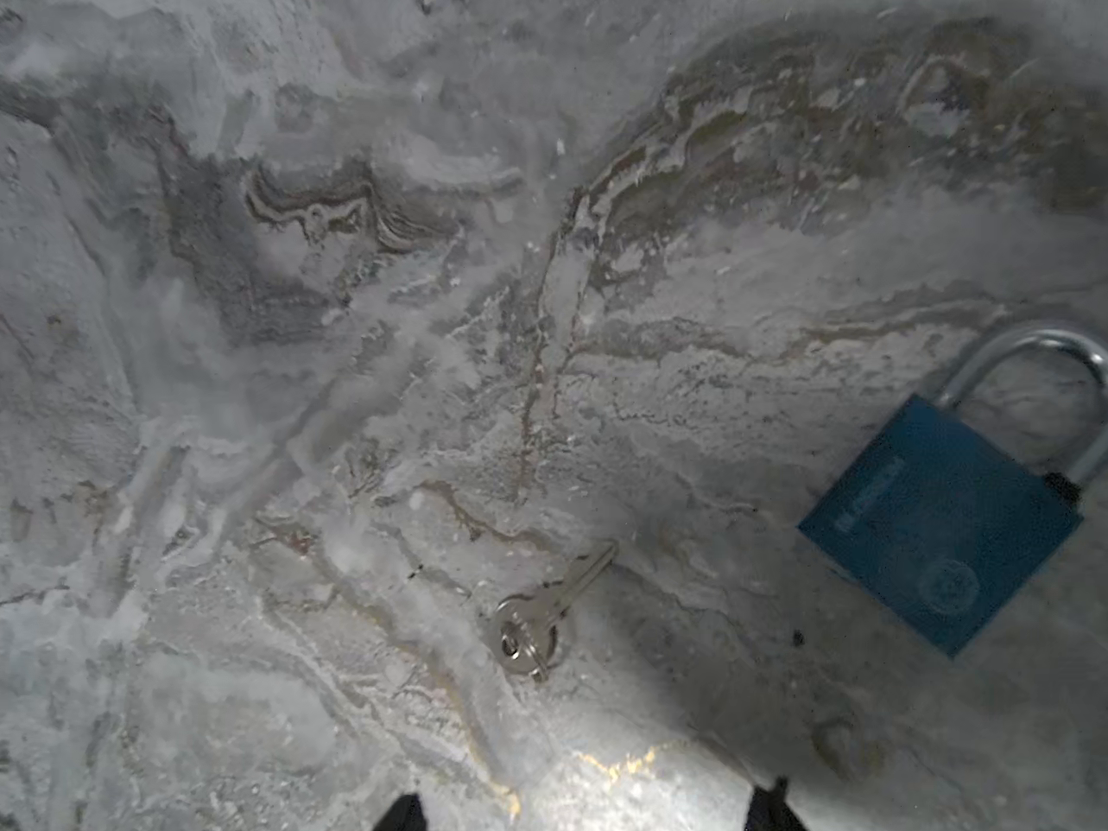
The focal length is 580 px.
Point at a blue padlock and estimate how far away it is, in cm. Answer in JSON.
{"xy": [935, 520], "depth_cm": 11.2}
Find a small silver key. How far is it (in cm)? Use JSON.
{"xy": [526, 617], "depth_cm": 15.4}
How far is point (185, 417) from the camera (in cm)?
20.0
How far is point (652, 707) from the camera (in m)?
0.142
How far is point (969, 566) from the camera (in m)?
0.110
